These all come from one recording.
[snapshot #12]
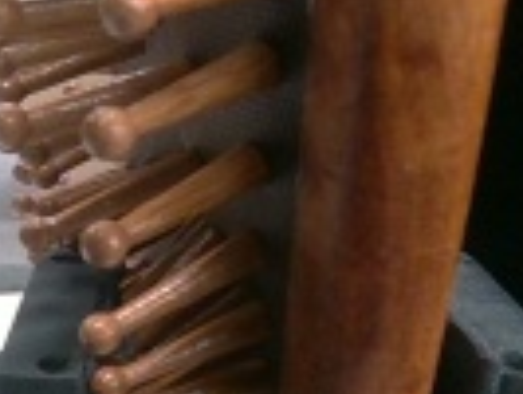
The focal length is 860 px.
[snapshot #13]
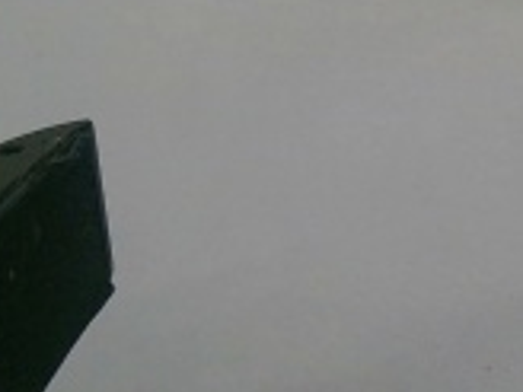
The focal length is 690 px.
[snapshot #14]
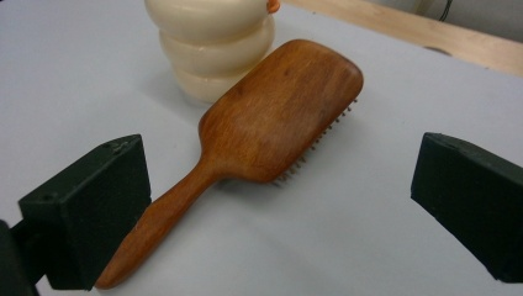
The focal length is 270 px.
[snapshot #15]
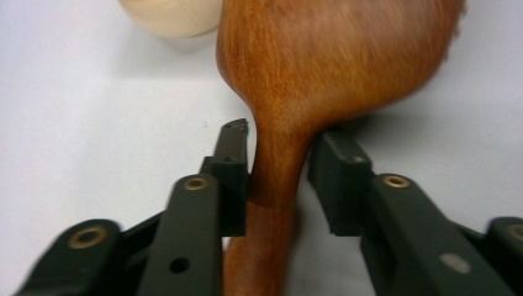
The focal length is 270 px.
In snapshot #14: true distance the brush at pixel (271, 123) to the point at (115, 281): 0.143 m
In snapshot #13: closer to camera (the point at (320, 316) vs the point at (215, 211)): the point at (320, 316)
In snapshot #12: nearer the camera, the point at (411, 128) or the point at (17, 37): the point at (411, 128)
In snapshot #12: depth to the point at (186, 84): 0.074 m
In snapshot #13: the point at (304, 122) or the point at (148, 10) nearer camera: the point at (304, 122)
